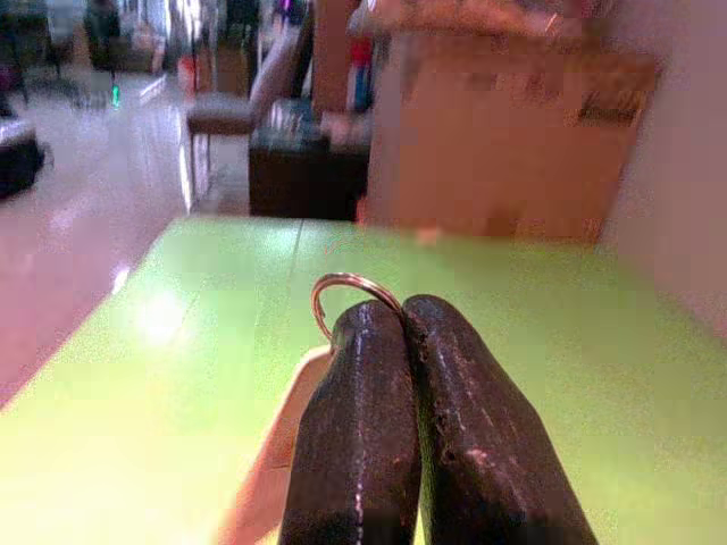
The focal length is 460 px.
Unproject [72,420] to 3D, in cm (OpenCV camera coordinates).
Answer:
(-19.6, 10.2, 30.8)

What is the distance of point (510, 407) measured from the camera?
65 millimetres

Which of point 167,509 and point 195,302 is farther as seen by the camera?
point 195,302

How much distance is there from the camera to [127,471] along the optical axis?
0.906ft

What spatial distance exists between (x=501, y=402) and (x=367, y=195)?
882 mm

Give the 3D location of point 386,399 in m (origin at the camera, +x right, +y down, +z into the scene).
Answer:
(0.003, 0.018, 0.065)

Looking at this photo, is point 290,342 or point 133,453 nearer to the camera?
point 133,453

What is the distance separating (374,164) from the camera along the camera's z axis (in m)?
0.845

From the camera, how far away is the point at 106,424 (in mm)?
309

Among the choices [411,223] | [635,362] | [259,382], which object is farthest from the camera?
[411,223]

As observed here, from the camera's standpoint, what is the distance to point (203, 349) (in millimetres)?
389

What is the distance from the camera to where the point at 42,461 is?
0.277m

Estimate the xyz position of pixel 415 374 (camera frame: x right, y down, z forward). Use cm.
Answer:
(0.8, 1.8, 7.6)

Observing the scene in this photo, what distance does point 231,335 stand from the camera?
0.411 meters

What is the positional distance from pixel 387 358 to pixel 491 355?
0.69 inches

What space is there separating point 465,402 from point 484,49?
1.894 ft

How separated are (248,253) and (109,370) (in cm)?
22.7

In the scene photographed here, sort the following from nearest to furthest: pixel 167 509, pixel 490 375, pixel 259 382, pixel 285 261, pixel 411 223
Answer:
pixel 490 375, pixel 167 509, pixel 259 382, pixel 285 261, pixel 411 223

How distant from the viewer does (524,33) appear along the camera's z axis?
0.586 m

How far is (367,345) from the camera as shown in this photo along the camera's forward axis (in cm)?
7.5

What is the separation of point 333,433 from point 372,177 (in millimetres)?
817

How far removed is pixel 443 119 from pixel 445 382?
1.850 ft

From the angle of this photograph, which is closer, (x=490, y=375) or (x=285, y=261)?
(x=490, y=375)
